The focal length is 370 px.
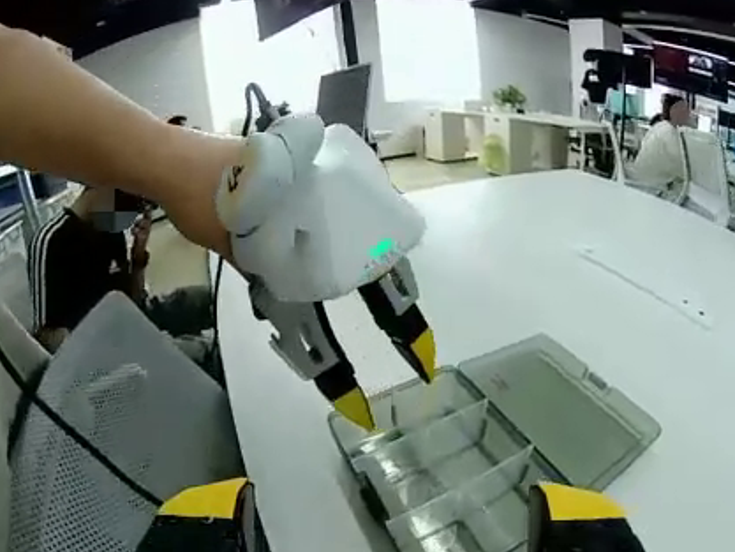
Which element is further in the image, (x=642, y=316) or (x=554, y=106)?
(x=554, y=106)

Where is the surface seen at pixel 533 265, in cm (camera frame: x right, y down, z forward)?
(25.9, -2.2, 54.5)

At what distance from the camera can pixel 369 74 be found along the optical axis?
82.9cm

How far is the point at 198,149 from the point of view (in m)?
0.188

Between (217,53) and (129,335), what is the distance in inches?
170.42

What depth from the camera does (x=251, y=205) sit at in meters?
0.116

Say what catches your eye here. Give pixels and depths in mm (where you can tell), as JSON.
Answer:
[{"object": "box", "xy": [464, 484]}, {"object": "thin strip", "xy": [640, 284], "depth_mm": 462}, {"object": "grey mesh chair", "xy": [134, 401]}]

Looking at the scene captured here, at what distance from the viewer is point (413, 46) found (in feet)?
13.768

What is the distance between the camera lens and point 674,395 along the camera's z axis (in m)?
0.272

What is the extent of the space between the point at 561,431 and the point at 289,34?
14.796 ft

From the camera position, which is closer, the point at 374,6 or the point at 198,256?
the point at 198,256

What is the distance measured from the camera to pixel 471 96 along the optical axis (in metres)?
4.694

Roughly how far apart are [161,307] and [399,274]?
1.047 m

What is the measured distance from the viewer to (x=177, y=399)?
0.983 ft

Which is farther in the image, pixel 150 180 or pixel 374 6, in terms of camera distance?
pixel 374 6

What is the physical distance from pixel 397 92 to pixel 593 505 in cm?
502.4

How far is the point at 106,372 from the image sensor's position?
0.771 feet

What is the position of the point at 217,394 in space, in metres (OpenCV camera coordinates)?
(-0.162, 0.122, 0.360)
